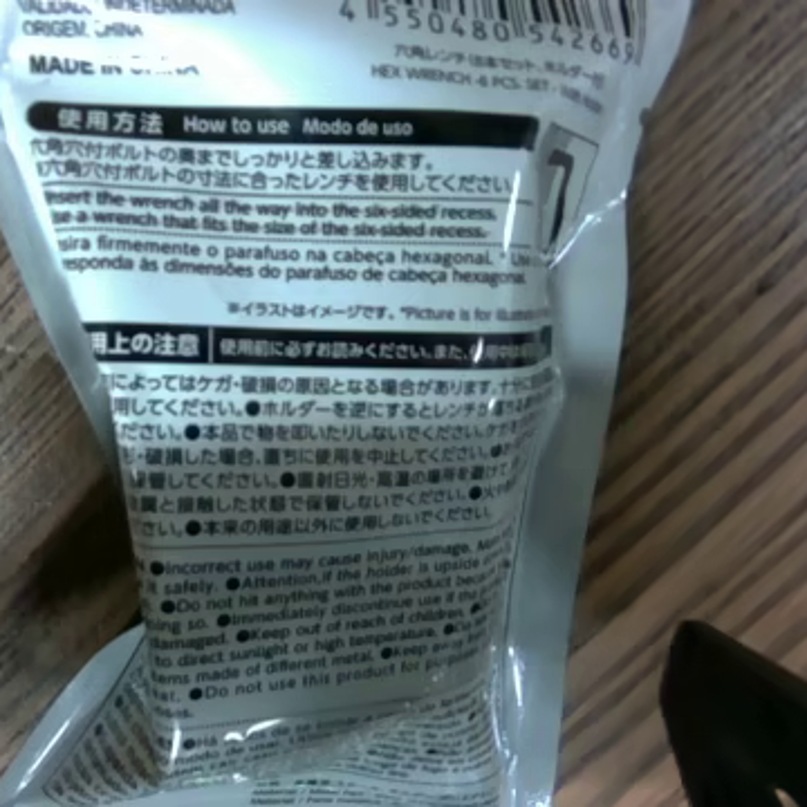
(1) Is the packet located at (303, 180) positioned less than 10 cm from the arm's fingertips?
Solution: Yes.
